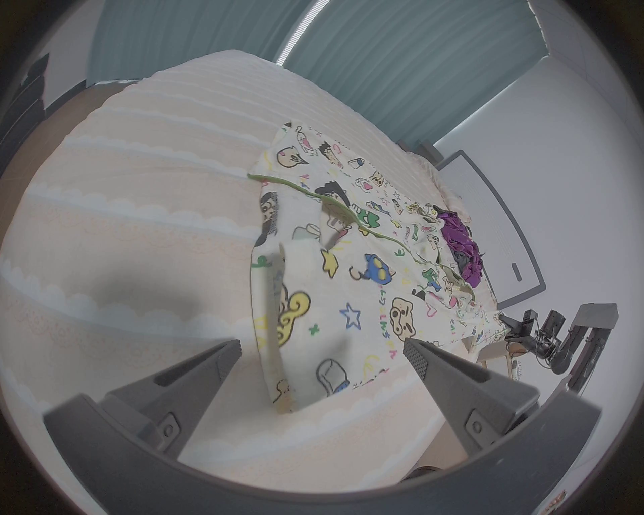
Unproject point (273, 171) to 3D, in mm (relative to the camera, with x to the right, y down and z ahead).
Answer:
(-53, -96, 178)

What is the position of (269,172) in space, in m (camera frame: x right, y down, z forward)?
(-0.056, -0.093, 0.175)

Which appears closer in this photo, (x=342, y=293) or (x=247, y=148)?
(x=342, y=293)

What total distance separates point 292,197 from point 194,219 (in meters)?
0.092

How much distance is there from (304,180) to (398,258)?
0.518 ft

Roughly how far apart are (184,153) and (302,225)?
0.145 m

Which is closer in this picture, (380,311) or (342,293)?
(342,293)

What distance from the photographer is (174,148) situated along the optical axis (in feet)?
0.415

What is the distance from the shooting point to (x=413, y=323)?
0.190m

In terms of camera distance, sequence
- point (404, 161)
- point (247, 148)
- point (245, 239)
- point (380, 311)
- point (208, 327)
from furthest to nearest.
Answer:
point (404, 161)
point (247, 148)
point (380, 311)
point (245, 239)
point (208, 327)

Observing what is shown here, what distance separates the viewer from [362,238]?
199 mm

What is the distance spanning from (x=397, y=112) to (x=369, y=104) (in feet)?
1.035

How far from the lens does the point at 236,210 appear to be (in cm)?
14.1

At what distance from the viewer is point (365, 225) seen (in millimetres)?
222

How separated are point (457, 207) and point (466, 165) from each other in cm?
63.0

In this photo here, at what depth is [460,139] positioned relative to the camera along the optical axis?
1270 millimetres

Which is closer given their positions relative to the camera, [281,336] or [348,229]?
[281,336]

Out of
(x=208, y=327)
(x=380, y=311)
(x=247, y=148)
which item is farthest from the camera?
(x=247, y=148)

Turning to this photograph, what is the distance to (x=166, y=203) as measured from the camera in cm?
10.5

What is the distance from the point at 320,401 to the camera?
99 mm

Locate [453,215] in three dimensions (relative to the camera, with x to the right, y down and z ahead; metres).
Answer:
(0.554, -0.173, 0.605)

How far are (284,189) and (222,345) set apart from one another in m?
0.148

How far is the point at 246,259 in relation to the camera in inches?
5.02
